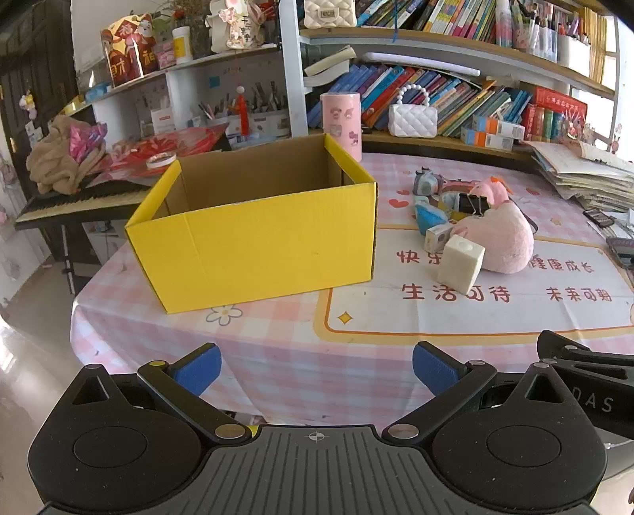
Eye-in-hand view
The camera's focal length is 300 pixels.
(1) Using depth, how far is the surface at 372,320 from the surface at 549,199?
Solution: 55.6 centimeters.
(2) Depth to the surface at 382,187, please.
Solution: 53.5 centimeters.
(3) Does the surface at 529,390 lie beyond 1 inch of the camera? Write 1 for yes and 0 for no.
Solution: 1
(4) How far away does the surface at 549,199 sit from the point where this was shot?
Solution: 50.3 centimeters.
